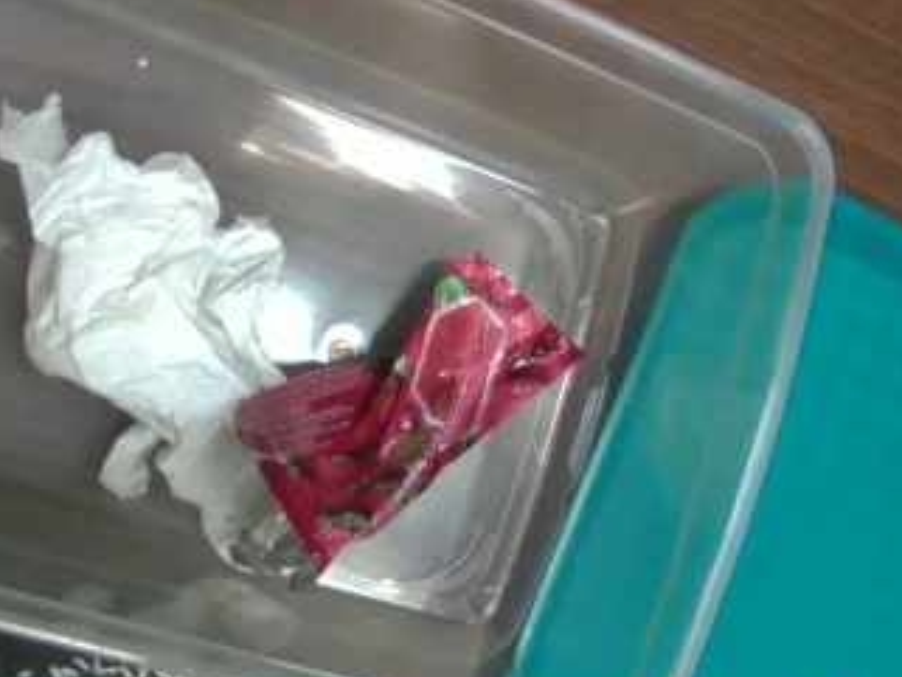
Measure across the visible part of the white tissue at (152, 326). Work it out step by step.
Physical size ≈ 7.0 cm
Edges: (26, 347), (257, 310)
Size in pixels = √((257 − 26)² + (347 − 310)²) = 234 px
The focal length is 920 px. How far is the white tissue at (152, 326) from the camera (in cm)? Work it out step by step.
Distance = focal length × physical size / size in pixels = 920 × 7.0 / 234 = 27.5 cm
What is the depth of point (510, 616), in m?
0.339
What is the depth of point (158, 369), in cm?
26.3
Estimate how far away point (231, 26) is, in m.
0.301
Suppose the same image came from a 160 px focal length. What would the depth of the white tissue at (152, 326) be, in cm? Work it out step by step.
Distance = focal length × physical size / size in pixels = 160 × 7.0 / 234 = 4.8 cm
